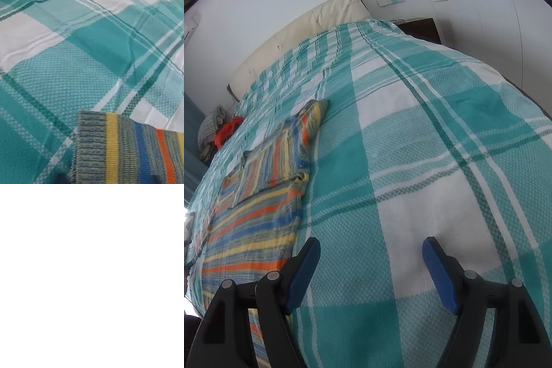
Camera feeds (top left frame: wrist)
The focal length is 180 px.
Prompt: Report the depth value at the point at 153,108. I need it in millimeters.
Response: Roughly 155 millimetres

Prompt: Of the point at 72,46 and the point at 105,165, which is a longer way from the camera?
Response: The point at 72,46

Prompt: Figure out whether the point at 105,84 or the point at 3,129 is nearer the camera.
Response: The point at 3,129

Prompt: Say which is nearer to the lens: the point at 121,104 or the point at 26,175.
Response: The point at 26,175

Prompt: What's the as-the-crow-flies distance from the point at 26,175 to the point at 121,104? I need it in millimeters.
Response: Roughly 90 millimetres

